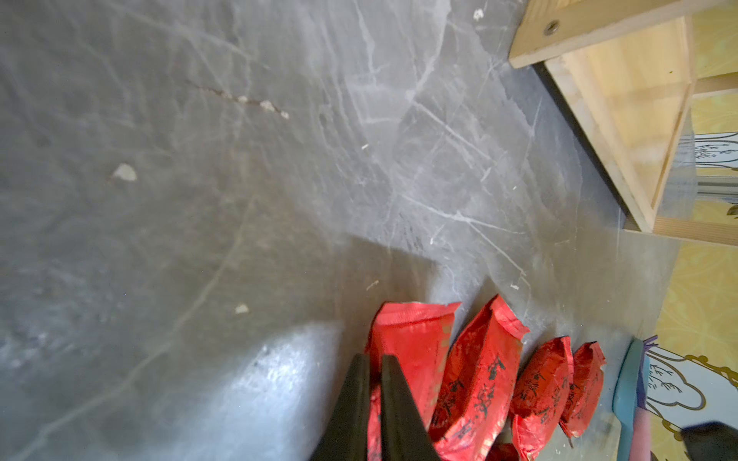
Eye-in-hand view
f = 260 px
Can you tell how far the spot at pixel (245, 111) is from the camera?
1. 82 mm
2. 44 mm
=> 1.
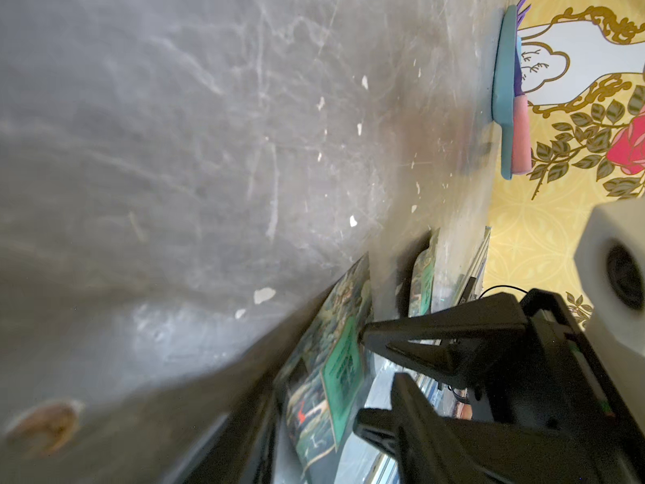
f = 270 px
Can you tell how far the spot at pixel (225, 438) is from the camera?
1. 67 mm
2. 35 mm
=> 1.
